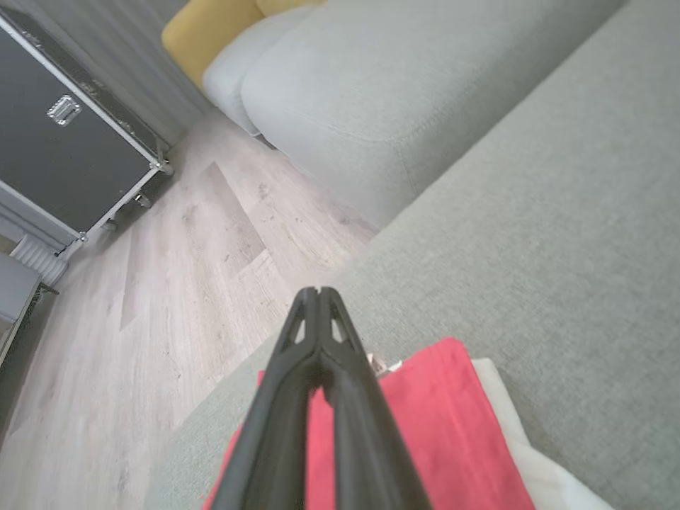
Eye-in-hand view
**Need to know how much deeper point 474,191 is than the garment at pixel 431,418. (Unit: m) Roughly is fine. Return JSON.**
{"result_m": 0.14}

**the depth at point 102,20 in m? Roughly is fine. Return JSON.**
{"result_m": 2.53}

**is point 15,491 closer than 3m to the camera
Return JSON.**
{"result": true}

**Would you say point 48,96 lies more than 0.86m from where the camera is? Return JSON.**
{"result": true}

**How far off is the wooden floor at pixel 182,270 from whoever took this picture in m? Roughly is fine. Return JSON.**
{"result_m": 1.39}

